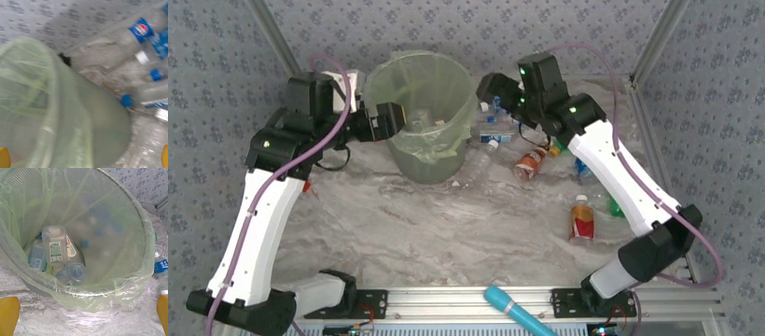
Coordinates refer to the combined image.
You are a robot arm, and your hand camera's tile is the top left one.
the bin at (x=87, y=119) sideways distance from gripper: Right 0.4 centimeters.
approach-axis distance from the fingertips to the bin at (x=87, y=119): 9.0 centimeters.
